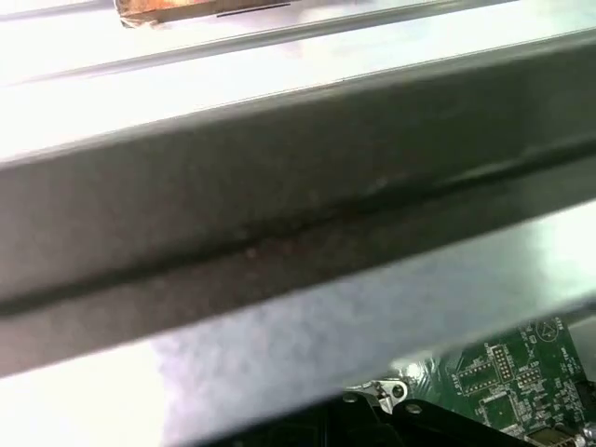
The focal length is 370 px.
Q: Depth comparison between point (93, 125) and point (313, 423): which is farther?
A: point (93, 125)
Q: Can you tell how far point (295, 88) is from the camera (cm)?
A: 21.6
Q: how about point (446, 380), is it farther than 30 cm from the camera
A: no
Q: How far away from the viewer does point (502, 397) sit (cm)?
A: 17.7
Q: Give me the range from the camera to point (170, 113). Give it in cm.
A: 20.4
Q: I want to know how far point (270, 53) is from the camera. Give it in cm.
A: 21.7
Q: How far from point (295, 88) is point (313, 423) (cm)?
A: 18.0
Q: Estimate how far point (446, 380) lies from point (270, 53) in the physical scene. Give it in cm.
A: 20.1
